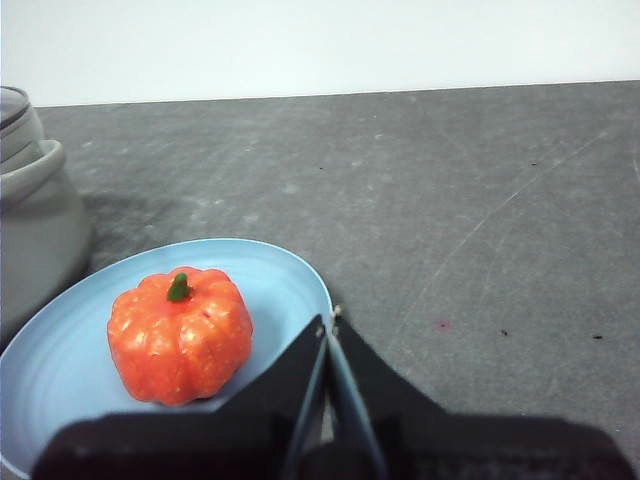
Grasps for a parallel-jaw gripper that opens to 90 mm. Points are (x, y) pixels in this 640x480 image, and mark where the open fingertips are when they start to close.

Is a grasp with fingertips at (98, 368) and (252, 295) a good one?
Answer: Yes

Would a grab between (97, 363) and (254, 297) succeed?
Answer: Yes

